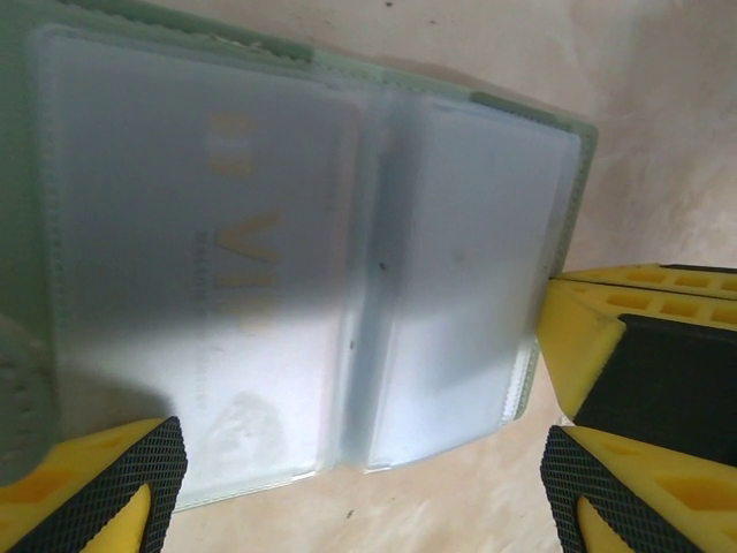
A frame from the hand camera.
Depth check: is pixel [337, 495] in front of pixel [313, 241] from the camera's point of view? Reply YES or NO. NO
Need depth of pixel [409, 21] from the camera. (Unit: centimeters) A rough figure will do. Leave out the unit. 10
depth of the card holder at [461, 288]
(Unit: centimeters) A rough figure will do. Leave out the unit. 12
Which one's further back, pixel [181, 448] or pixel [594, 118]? pixel [594, 118]
